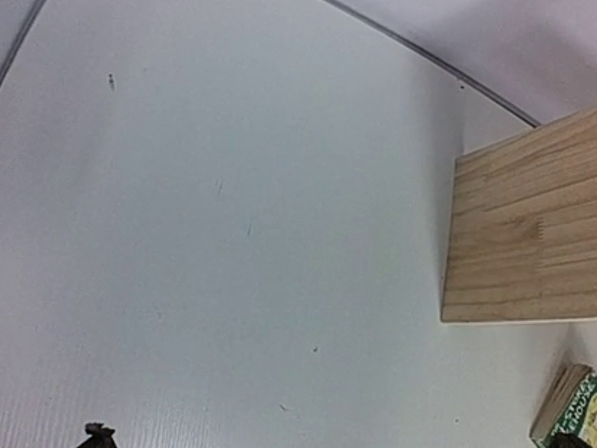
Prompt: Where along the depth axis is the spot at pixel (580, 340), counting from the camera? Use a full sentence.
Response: From where the picture was taken, the spot at pixel (580, 340) is about 0.637 m away.

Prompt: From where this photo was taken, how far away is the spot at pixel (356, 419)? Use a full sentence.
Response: Looking through the camera, the spot at pixel (356, 419) is about 0.455 m away.

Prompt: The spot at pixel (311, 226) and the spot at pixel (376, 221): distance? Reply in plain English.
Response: Straight-line distance, the spot at pixel (311, 226) to the spot at pixel (376, 221): 0.076 m.

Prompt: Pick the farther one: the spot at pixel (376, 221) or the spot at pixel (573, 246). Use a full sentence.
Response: In this photo, of the spot at pixel (376, 221) and the spot at pixel (573, 246), the more distant one is the spot at pixel (376, 221).

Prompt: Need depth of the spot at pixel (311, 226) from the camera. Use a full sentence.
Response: From the viewpoint of this photo, the spot at pixel (311, 226) is 0.469 m away.

